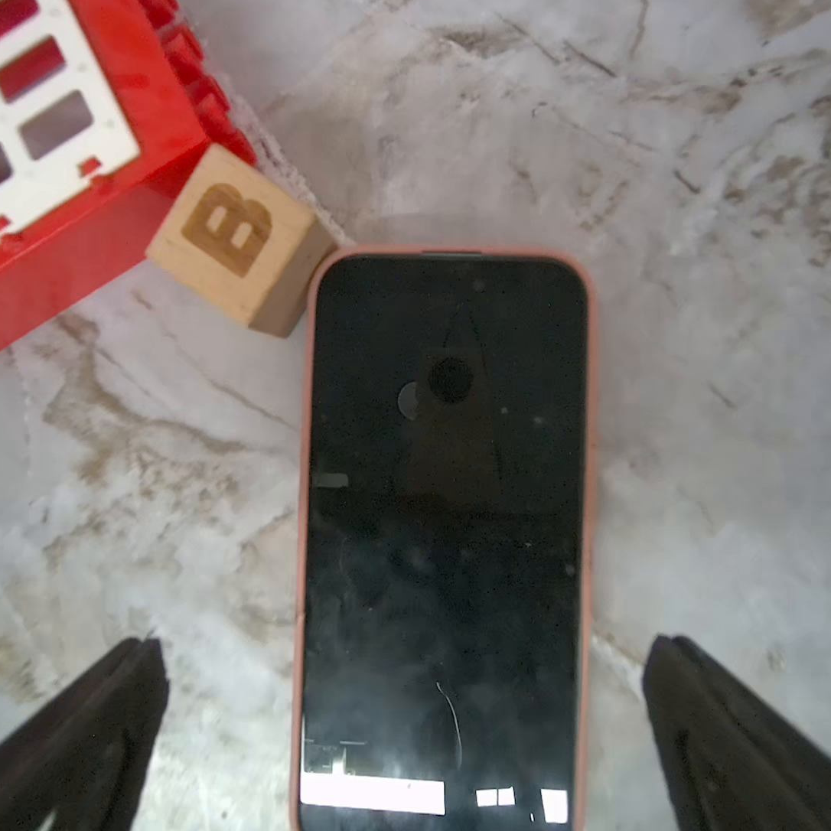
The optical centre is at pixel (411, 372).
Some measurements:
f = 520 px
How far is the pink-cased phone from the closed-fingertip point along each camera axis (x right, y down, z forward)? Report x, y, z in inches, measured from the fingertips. (1.6, 1.7, 1.2)
